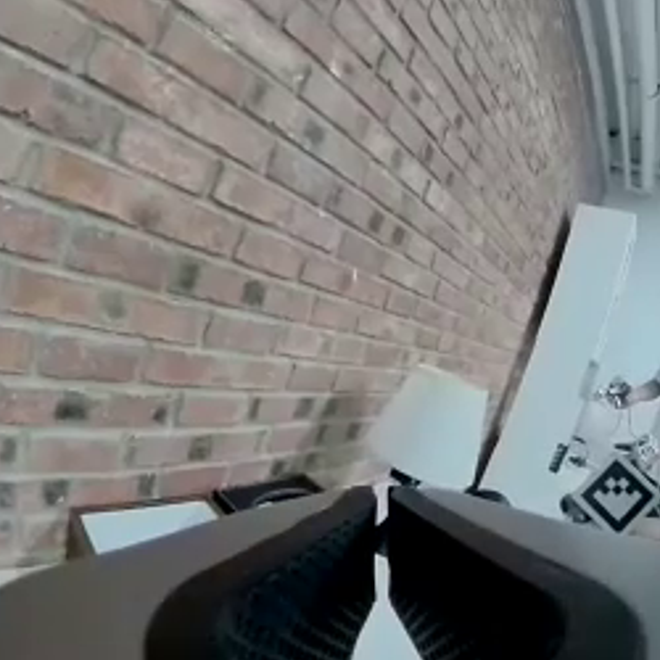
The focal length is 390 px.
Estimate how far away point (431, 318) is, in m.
0.981
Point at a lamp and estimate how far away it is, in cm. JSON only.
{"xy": [431, 423], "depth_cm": 66.0}
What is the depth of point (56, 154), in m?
0.306
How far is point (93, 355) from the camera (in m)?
0.381
